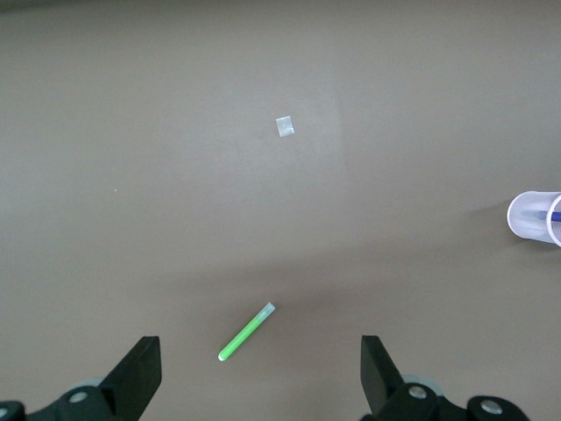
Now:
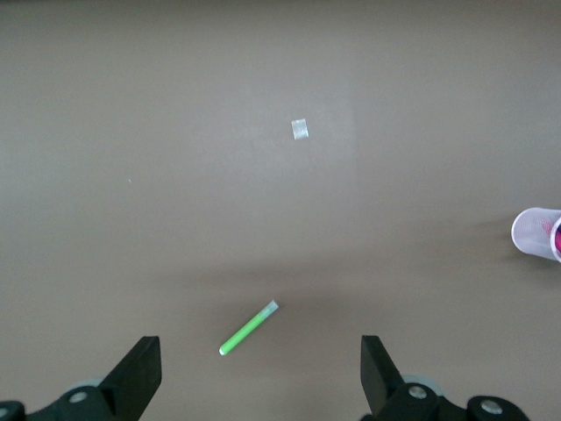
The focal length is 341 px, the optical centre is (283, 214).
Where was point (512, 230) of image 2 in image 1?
[507, 215]
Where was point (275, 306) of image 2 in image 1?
[272, 308]
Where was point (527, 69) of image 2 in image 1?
[513, 50]
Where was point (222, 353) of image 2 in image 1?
[221, 358]
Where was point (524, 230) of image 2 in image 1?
[520, 214]
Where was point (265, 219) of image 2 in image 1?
[255, 220]
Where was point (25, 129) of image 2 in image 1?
[7, 144]
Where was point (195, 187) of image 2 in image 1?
[182, 192]
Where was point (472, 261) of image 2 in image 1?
[469, 250]
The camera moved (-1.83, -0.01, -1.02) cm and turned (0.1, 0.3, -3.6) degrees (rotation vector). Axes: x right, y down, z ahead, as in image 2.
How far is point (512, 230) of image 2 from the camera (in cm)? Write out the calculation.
Same point in image 1: (507, 215)
Lens distortion: small
Corrected for the turn = (507, 215) rotated by (-0.1, -0.3, 3.6) degrees = (504, 230)
Disparity in x = 504 - 512 = -8 px, too small to triangulate
Depth by eye ~ 58.7 cm
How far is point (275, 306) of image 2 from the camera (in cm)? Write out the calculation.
Same point in image 1: (272, 308)
Lens distortion: small
Corrected for the turn = (272, 308) rotated by (-0.1, -0.3, 3.6) degrees = (264, 308)
Disparity in x = 264 - 275 = -11 px
Pixels from centre = 264 - 283 = -19 px
Depth = (focal length * move right - pixels from centre * move ahead) / disparity = (341 * (-1.83) - (-19) * (-1.02)) / (-11) = (-624.03 - 19.38) / (-11) = -643.41 / (-11) = 58.5 cm
